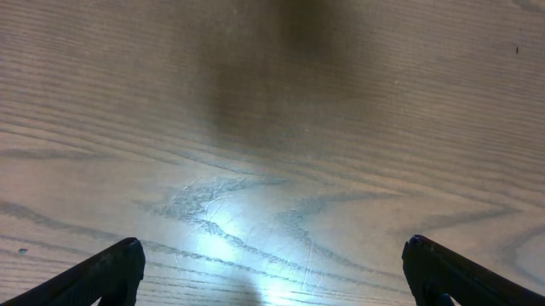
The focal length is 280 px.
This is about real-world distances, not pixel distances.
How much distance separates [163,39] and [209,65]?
0.136 feet

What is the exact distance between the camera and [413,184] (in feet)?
0.807

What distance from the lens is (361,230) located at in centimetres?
24.5

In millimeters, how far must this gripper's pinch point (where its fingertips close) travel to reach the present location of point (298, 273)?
166

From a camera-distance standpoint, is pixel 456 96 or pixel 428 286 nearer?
pixel 428 286

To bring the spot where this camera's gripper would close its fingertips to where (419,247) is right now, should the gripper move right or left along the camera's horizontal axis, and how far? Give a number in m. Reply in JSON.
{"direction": "right", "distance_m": 0.047}

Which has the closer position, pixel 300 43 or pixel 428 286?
pixel 428 286

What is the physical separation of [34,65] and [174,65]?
4.32 inches

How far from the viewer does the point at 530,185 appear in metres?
0.254

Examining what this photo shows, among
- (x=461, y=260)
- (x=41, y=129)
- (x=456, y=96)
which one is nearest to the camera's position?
(x=461, y=260)

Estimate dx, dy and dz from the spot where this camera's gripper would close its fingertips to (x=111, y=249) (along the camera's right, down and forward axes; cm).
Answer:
(-4.7, -0.6, -1.5)

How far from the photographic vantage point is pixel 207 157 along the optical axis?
232 millimetres

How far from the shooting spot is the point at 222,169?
23.4 cm

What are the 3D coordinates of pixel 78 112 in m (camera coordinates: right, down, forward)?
(-0.160, -0.033, 0.223)

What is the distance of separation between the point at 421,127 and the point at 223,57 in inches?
7.15

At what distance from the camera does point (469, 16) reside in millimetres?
240

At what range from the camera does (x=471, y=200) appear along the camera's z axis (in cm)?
25.1

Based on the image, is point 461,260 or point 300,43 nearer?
point 461,260

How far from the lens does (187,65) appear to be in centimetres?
22.7

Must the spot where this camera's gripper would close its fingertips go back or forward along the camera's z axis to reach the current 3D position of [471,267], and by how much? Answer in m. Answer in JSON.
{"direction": "back", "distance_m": 0.026}

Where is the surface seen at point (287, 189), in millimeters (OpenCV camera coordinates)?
(11, 31, 238)

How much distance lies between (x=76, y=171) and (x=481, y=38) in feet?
1.202

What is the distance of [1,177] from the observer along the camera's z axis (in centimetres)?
22.2

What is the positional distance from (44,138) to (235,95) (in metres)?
0.159

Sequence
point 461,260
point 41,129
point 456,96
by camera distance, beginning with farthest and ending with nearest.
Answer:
1. point 456,96
2. point 41,129
3. point 461,260

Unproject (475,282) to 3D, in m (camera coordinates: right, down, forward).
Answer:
(0.047, 0.030, 0.064)

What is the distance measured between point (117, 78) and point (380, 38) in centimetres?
22.3
